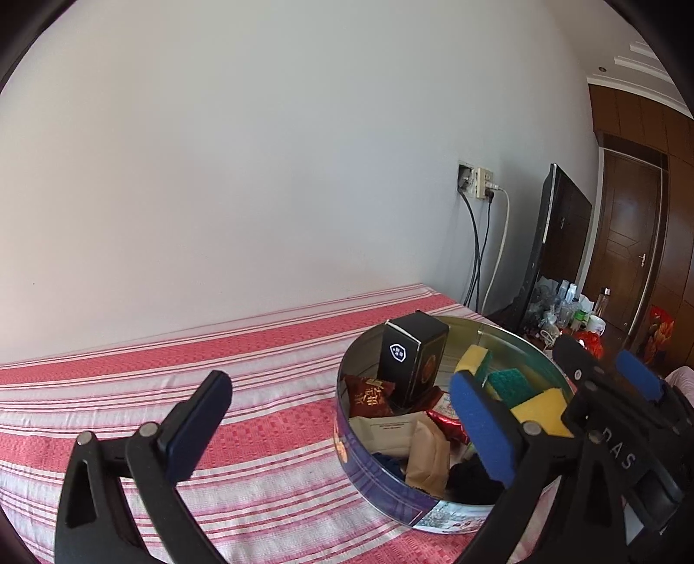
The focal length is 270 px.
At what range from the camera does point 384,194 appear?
1.599 ft

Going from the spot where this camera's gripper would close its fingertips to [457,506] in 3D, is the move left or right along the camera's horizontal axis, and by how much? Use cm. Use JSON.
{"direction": "right", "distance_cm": 7.1}

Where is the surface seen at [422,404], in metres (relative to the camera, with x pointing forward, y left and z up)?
(0.255, -0.087, -0.113)

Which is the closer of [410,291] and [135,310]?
[135,310]

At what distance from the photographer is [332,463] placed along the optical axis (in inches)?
8.48

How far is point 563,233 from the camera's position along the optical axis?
70.6 cm

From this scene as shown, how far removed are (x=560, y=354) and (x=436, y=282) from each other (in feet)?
1.867

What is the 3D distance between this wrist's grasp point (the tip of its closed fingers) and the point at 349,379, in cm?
14.9

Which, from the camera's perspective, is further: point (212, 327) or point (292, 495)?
point (212, 327)

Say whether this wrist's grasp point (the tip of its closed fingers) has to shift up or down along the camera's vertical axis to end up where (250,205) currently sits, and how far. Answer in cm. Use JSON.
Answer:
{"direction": "up", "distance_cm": 17.5}

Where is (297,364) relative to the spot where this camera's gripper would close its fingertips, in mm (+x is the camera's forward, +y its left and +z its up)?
(216, 56, -56)

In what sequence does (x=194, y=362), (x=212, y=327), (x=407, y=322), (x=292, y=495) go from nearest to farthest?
1. (x=292, y=495)
2. (x=407, y=322)
3. (x=194, y=362)
4. (x=212, y=327)

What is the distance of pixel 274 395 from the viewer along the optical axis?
11.46 inches

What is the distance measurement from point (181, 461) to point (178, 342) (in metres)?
0.366

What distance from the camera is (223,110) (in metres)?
0.291

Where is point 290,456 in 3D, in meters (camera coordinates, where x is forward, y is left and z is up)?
(0.219, 0.046, -0.152)

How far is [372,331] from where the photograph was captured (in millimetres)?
309

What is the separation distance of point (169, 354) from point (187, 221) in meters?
0.199

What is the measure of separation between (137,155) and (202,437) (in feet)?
1.268

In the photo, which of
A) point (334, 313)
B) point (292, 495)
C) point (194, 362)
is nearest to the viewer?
point (292, 495)

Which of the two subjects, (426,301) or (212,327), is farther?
(426,301)

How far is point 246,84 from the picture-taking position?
0.286 m

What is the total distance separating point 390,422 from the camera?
0.220 metres

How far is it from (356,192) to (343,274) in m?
0.160

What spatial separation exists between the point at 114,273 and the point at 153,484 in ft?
1.324

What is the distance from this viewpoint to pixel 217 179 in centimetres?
33.4

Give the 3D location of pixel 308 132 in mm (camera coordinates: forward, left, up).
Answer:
(369, 50, 263)
